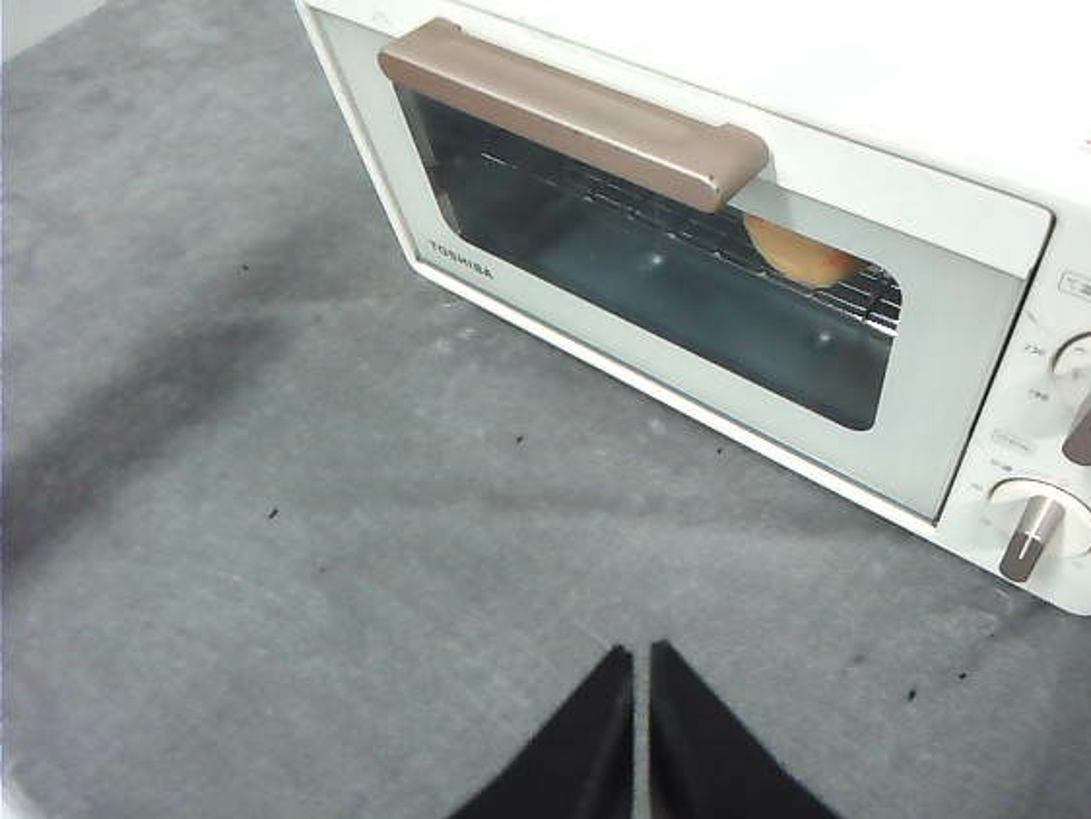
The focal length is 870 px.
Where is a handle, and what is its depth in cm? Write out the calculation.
Position in the image: (573, 111)
Endpoints: (556, 151), (584, 78)
Size in the image = √((584 − 556)² + (151 − 78)²) = 78 px
True size ≈ 2.5 cm
Depth = focal length × true size / size in the image = 870 × 2.5 / 78 = 27.9 cm
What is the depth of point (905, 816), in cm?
32.9
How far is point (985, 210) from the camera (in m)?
0.23
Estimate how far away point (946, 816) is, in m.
0.33
